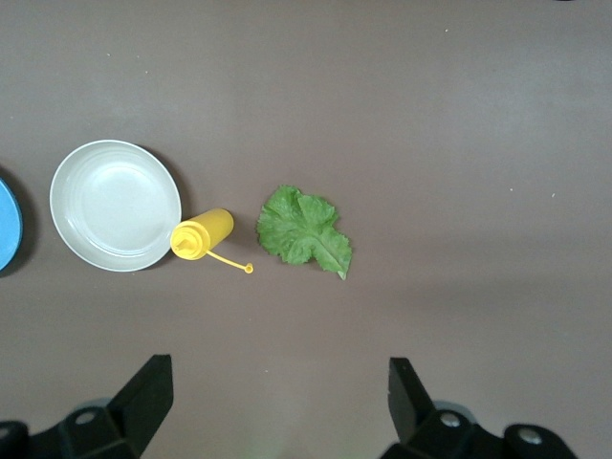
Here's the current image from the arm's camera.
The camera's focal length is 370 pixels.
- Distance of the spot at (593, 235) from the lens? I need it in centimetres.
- About 56.9 centimetres.
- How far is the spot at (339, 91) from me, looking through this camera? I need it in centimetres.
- Looks like 53.5 centimetres.
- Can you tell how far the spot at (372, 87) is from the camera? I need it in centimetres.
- Estimated at 53.3 centimetres.
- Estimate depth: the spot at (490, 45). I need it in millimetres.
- It's about 519 millimetres away.
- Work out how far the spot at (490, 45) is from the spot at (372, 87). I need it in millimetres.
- About 174 millimetres.
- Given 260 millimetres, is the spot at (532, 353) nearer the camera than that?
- No
